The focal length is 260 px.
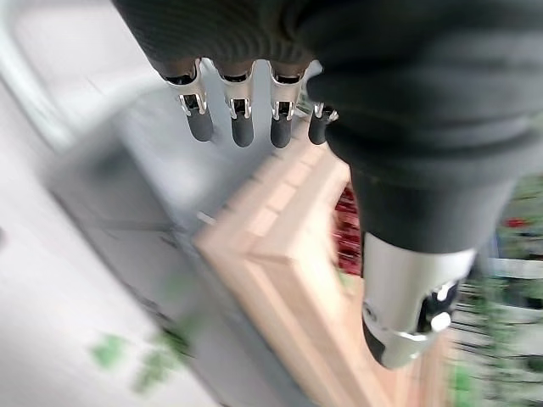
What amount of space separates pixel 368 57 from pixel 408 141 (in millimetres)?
19

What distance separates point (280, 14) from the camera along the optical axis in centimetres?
6.1

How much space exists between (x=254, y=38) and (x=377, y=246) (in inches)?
2.81

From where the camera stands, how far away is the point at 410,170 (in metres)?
0.061

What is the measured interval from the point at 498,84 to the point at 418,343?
9.8 cm

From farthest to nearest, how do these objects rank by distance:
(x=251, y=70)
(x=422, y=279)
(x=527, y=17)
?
(x=251, y=70), (x=422, y=279), (x=527, y=17)

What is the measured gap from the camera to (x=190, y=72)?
113 mm

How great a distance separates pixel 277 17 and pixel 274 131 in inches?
4.47

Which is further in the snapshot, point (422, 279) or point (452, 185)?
point (422, 279)

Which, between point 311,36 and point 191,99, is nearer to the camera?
point 311,36

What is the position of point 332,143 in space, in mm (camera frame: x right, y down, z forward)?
(15, -21, 74)

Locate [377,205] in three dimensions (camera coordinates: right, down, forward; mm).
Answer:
(30, -4, 78)

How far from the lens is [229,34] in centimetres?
7.2

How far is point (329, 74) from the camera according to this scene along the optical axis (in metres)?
0.061

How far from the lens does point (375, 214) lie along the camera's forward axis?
0.081m

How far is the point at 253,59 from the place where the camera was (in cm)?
8.2

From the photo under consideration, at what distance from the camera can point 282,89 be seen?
147 millimetres

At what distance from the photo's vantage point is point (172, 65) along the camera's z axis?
0.319ft

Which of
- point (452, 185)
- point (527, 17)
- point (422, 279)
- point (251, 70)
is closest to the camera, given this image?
point (527, 17)

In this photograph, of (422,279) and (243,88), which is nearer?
(422,279)

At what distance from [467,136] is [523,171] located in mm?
18

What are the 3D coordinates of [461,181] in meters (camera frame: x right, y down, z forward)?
(0.042, -0.008, 0.060)

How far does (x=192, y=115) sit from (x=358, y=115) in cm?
11.9
